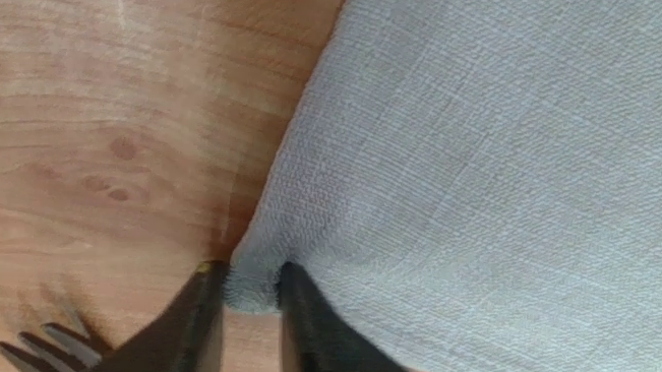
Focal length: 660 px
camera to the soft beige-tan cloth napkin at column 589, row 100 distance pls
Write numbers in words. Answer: Five inches
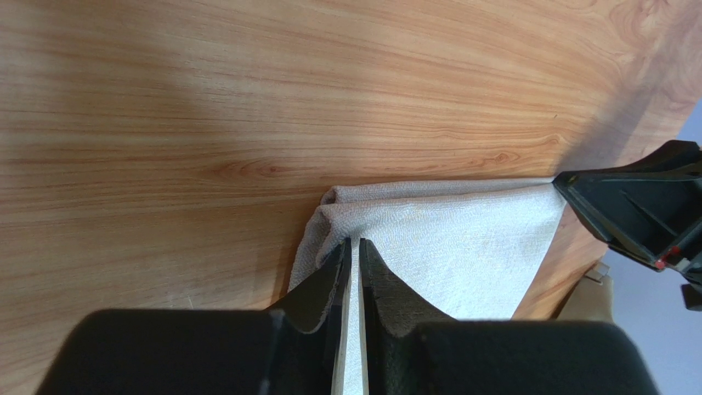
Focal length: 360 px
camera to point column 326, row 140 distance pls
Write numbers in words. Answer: Five inches
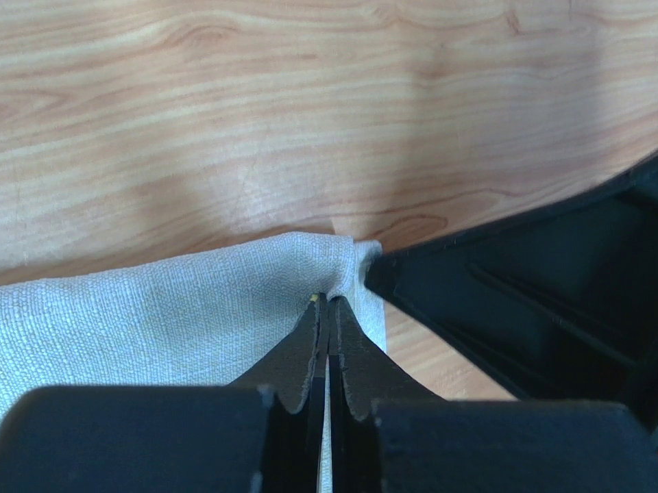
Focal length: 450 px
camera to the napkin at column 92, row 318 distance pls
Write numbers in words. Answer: Five inches
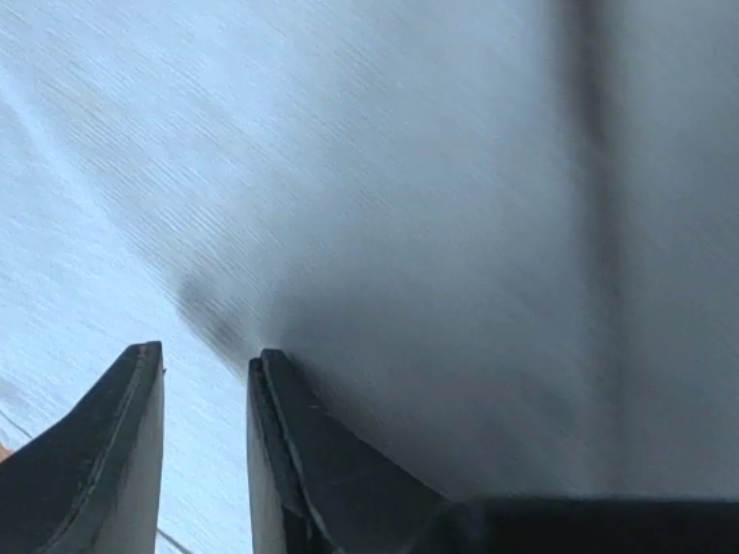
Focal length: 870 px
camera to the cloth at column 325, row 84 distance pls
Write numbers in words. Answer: Five inches
